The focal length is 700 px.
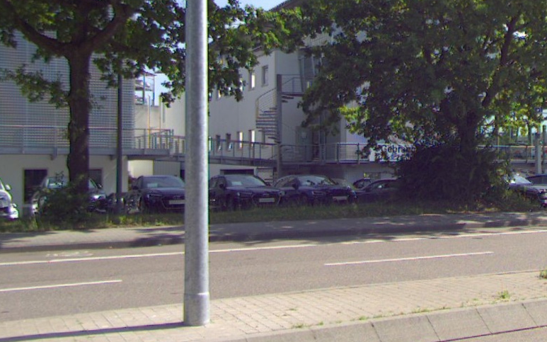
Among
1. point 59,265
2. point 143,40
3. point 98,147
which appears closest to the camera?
point 59,265

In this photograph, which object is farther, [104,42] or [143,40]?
[104,42]

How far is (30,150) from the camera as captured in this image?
3511 cm

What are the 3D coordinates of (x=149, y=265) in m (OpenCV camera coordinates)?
(-1.70, 1.26, 10.14)

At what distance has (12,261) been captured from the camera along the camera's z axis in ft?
36.7

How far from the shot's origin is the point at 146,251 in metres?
12.1

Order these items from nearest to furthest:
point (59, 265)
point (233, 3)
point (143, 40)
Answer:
point (59, 265) < point (143, 40) < point (233, 3)

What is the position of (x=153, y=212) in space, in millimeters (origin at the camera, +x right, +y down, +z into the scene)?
(-2992, 990, 18350)

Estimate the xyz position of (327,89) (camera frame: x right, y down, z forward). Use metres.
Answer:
(1.75, -2.49, 21.97)

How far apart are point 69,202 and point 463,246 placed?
1012 centimetres

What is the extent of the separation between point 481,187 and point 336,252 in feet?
42.0

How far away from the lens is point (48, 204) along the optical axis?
17649 millimetres

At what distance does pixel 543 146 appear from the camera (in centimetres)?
4571

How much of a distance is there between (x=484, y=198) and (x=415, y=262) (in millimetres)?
13126

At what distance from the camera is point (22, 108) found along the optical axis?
34.7 meters

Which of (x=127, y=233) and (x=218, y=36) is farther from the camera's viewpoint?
(x=218, y=36)

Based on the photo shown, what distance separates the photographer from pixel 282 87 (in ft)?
137

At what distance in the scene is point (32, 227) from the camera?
51.4 ft

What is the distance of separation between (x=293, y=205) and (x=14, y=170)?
19.8m

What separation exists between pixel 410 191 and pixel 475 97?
387cm

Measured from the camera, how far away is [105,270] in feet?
32.1

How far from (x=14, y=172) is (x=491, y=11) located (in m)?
25.1

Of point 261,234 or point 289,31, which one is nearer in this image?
point 261,234
